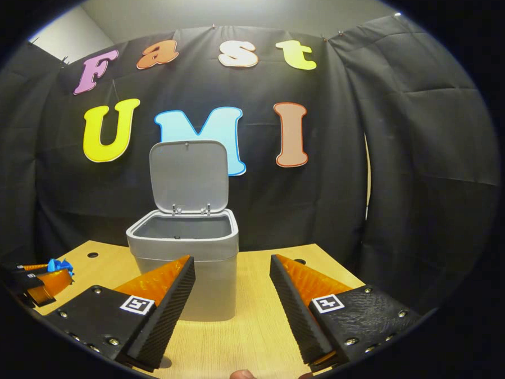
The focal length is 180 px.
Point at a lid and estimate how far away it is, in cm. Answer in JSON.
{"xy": [189, 163], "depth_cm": 41.2}
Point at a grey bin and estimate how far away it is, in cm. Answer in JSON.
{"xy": [191, 226], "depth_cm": 43.9}
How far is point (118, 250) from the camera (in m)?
0.652
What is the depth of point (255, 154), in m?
0.666
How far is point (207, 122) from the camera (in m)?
0.628
